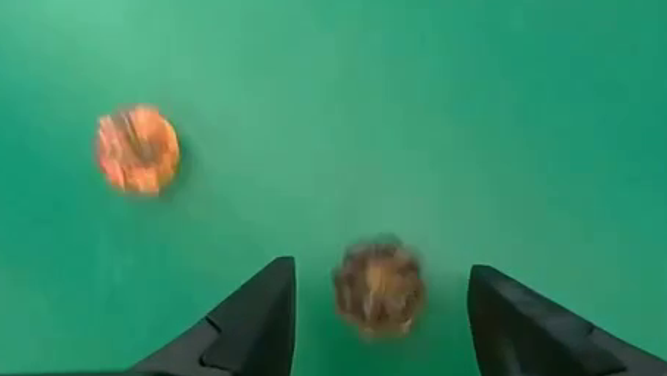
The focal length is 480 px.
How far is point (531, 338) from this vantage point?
73 millimetres

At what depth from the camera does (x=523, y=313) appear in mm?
76

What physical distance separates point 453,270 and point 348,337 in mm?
31

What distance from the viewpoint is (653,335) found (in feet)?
0.370

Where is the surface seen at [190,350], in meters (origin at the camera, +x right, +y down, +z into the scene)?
(-0.020, 0.023, 0.066)

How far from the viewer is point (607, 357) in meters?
0.062

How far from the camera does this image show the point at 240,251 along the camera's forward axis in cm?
12.2

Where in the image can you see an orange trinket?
(137, 152)

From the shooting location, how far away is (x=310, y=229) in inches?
4.81

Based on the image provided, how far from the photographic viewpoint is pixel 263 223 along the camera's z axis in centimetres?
12.4

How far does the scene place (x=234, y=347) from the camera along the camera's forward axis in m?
0.067

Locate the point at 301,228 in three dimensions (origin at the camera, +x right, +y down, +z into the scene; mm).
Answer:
(-8, 10, 122)

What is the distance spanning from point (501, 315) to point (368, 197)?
4.9 cm
